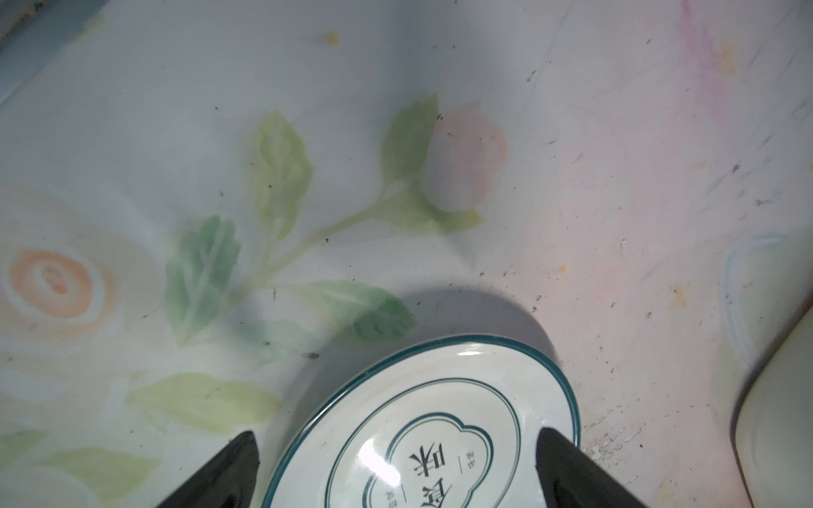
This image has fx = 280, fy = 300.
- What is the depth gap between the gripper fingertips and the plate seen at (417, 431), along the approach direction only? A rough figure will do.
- Around 4 cm
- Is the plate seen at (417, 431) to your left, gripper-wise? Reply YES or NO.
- NO
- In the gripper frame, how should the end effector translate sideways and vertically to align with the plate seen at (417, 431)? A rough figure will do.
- Right 1 cm, down 5 cm
